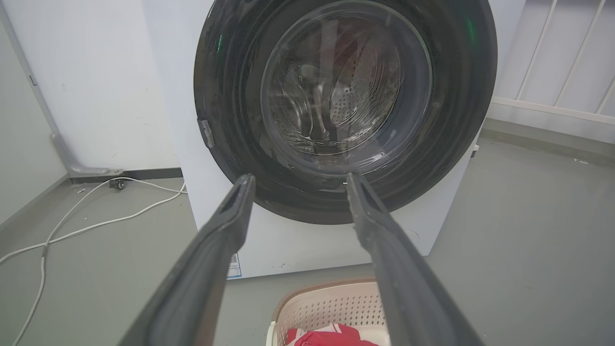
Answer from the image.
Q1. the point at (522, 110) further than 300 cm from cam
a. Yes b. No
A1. b. No

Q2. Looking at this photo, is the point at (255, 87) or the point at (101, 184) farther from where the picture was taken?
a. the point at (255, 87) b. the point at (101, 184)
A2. b. the point at (101, 184)

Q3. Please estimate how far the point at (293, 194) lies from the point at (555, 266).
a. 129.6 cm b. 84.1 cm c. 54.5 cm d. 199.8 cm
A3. b. 84.1 cm

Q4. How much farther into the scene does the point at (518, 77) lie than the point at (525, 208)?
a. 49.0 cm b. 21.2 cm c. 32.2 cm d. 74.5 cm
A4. a. 49.0 cm

